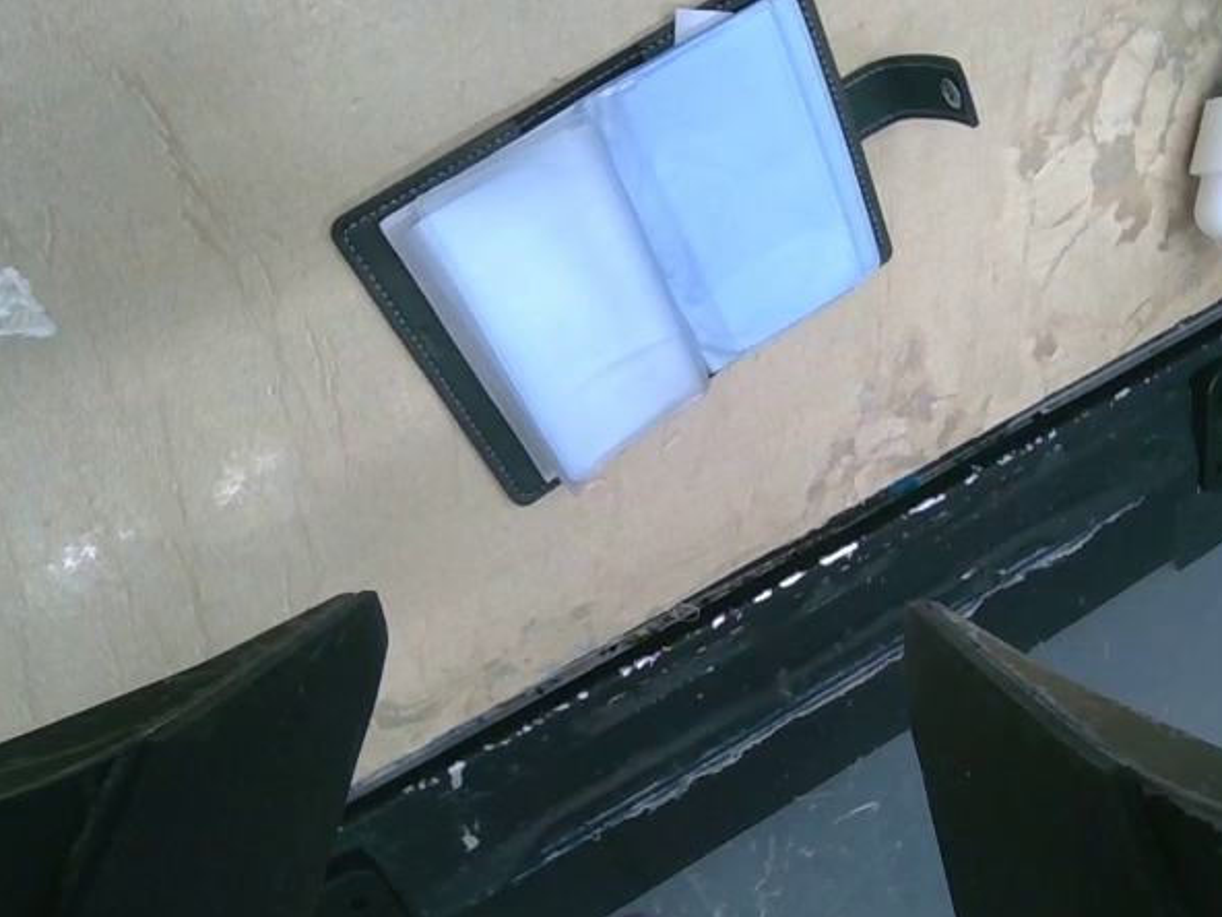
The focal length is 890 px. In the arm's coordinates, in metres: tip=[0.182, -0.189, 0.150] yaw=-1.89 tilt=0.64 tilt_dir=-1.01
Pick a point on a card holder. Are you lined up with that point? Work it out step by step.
Card holder: at (645, 378)
Spot straight below the gripper: (457, 402)
Offset right in the image ≈ 0.056 m
Offset up in the image ≈ 0.003 m
Image right, in the arm's axes = (cos(yaw), sin(yaw)) = (cos(-1.89), sin(-1.89)) = (-0.314, -0.949)
Image up, in the arm's axes = (-sin(yaw), cos(yaw)) = (0.949, -0.314)
Move = offset right · image right + offset up · image up = 0.056 · (-0.314, -0.949) + 0.003 · (0.949, -0.314) = (-0.015, -0.054) m
Target = tip + move = (0.182, -0.189) + (-0.015, -0.054) = (0.167, -0.243) m
Length of the move = √((-0.015)² + (-0.054)²) = 0.056 m
Lined up (within 0.02 m)? 0.056 ≥ 0.02, so no
